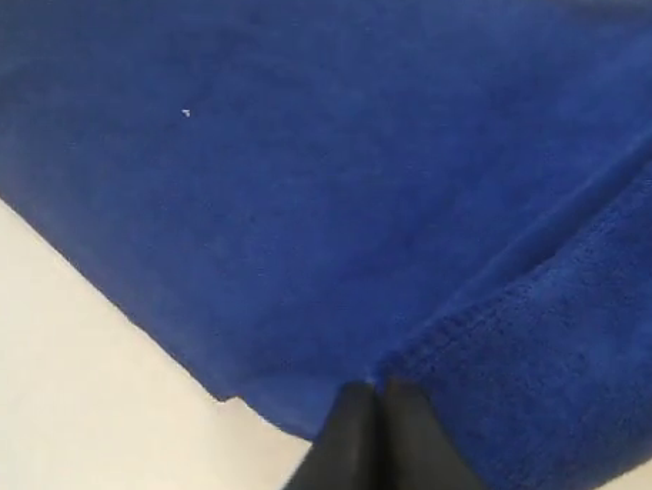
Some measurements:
1. Give an estimate of the distance between the surface at (196, 302) and the surface at (33, 327). A rough figure will do. Answer in a sentence.
The distance is about 10 cm.
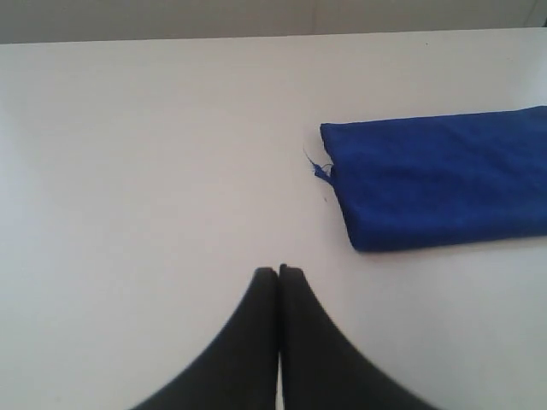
2. Give an estimate of the distance between the surface at (416, 210) and the surface at (203, 116). A rough figure will do. Answer in a sentence.
The distance is about 28 cm.
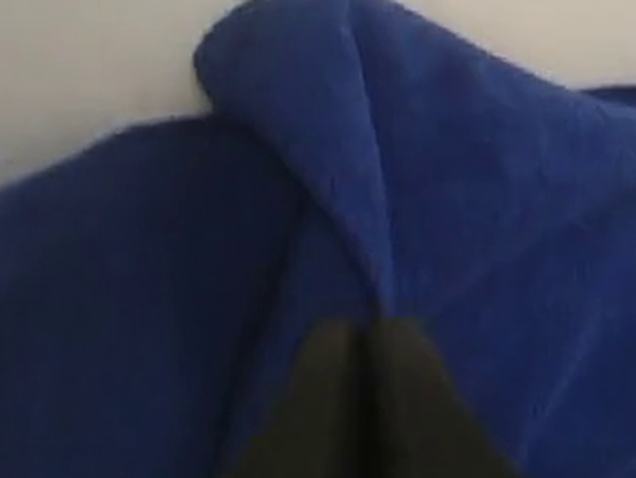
3. Give an estimate of the distance between the surface at (171, 83) and the surface at (383, 351). A rough figure will do. Answer in a sentence.
The distance is about 15 cm.
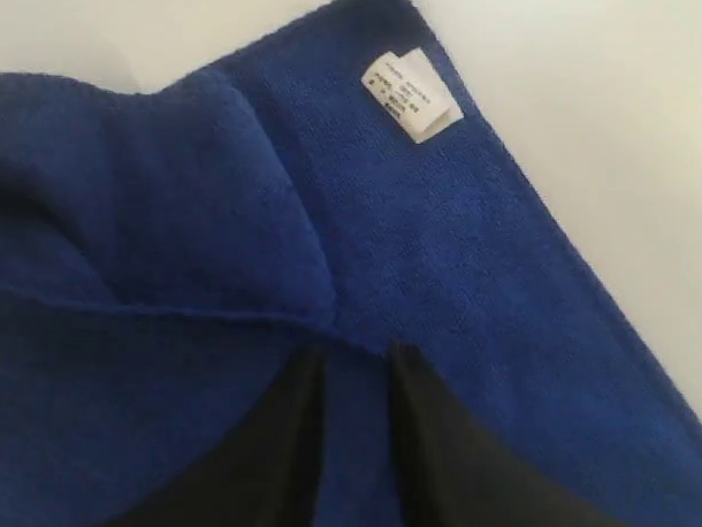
4. Give an estimate of the distance between the surface at (630, 40) and the surface at (192, 262). A rough figure will do. Answer in a sentence.
The distance is about 14 cm.
